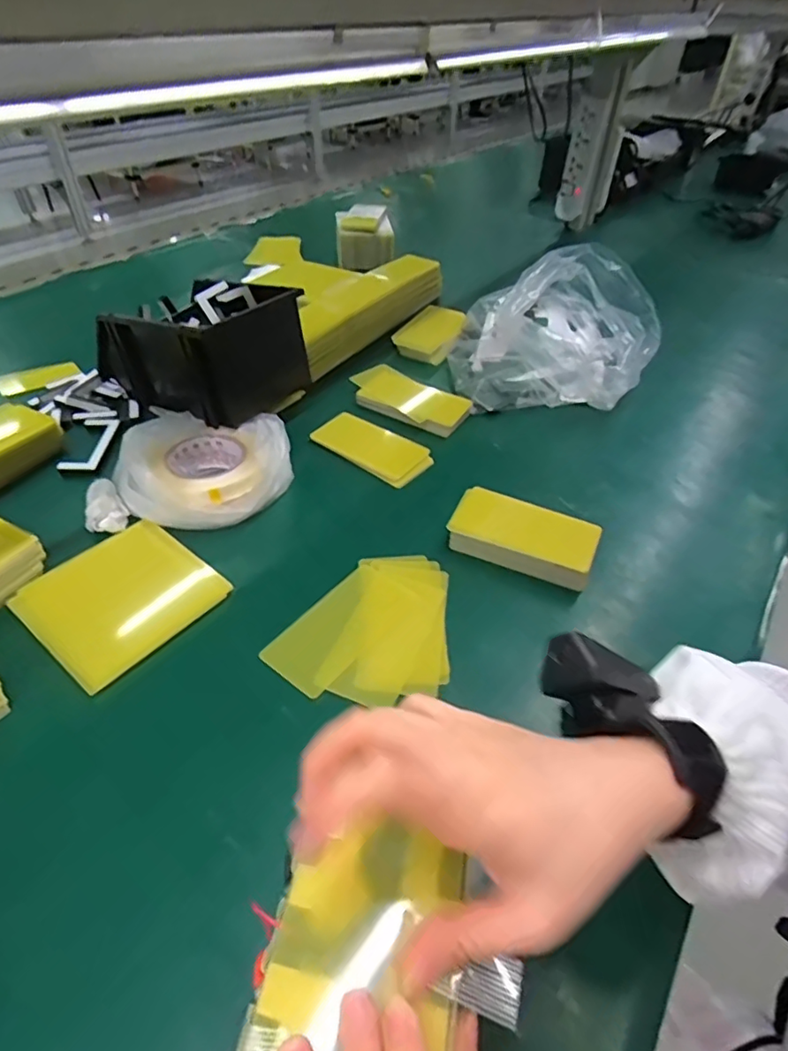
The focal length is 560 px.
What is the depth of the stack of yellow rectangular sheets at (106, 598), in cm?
51.9
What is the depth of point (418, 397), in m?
0.761
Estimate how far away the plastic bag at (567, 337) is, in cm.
84.3
